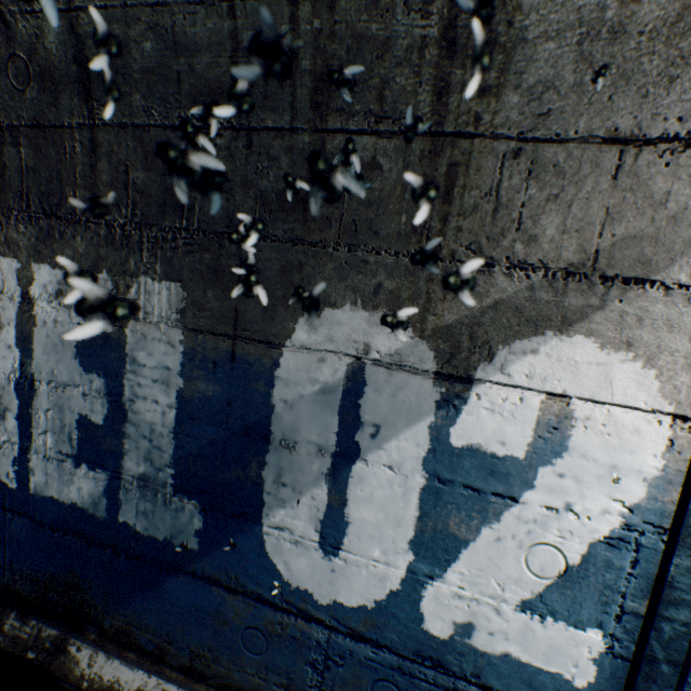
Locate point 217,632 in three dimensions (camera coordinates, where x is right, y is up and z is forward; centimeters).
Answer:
(-50, -113, 136)

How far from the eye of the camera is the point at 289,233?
1.12 meters

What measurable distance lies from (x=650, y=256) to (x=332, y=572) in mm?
1351

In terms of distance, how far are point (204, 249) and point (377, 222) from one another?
24.0 inches

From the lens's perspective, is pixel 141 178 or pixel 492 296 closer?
pixel 492 296

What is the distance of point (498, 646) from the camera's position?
3.55 feet

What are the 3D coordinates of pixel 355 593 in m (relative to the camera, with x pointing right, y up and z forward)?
(0.04, -0.85, 1.19)

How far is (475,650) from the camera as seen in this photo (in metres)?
1.10

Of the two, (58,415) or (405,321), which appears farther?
(58,415)

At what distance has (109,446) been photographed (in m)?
1.40

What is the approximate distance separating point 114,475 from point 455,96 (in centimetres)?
179

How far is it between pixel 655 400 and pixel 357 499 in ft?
2.93

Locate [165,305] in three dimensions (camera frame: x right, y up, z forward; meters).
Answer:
(-0.66, 0.15, 1.27)

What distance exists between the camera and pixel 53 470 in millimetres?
1494

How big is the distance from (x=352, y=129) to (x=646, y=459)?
1.23m

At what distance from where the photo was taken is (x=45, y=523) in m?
1.54

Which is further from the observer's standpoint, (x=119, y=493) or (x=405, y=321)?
(x=119, y=493)

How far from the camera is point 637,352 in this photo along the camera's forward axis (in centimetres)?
91

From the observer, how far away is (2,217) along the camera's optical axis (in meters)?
1.42

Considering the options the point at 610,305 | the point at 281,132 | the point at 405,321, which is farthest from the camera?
the point at 281,132

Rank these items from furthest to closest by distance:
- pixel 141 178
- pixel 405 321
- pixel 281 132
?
1. pixel 141 178
2. pixel 281 132
3. pixel 405 321

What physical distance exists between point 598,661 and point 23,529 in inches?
90.1

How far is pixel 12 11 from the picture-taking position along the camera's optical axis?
1.18 meters
